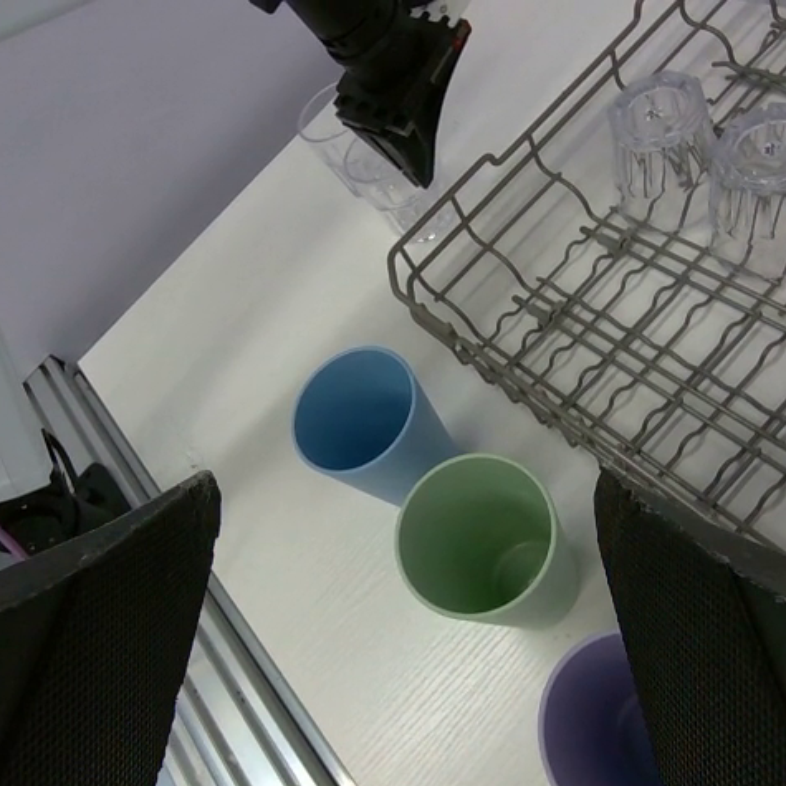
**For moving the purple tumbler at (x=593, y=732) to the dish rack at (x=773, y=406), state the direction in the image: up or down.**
up

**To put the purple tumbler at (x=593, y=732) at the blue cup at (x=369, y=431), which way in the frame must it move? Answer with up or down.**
up

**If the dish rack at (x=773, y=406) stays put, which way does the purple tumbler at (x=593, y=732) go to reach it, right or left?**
right

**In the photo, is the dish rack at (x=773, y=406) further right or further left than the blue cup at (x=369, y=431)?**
right

